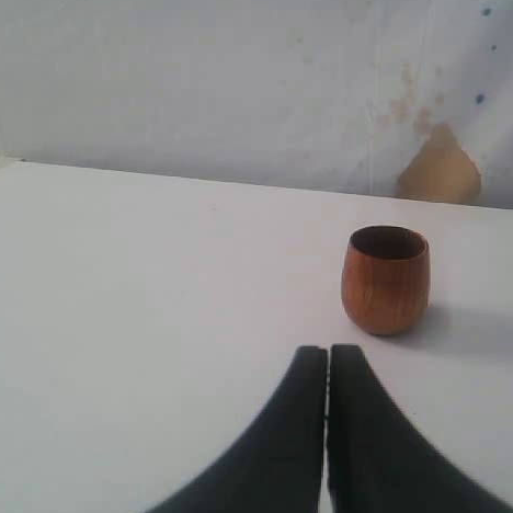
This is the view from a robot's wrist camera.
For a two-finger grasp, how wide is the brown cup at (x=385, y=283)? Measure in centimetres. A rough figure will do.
7 cm.

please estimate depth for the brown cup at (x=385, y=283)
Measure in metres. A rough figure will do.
0.42 m.

